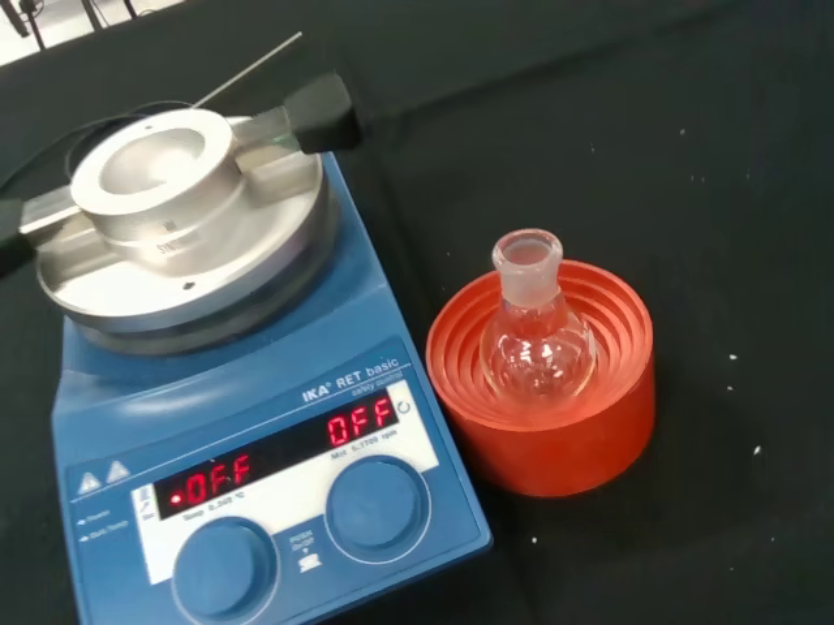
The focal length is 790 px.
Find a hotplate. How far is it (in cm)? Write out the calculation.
Position in the image: (222, 392)
Opposite edges: (55, 440), (397, 303)
Size in the image = √((397 − 55)² + (440 − 303)²) = 368 px
True size ≈ 15.7 cm
Distance from the camera = focal length × true size ÷ size in the image = 790 × 15.7 ÷ 368 = 33.7 cm
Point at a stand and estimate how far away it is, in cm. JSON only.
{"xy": [547, 397], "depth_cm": 33.1}
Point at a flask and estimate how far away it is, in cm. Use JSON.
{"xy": [533, 341], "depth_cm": 32.1}
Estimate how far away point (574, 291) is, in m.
0.36
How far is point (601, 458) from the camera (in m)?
0.32
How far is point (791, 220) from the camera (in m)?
0.41
